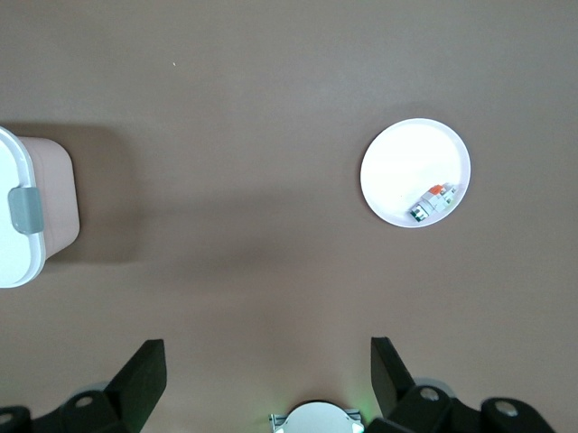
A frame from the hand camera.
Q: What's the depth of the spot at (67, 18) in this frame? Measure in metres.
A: 0.56
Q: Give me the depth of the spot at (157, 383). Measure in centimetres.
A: 14
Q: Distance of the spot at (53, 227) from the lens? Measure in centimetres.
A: 54
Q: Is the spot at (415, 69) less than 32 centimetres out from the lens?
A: nope
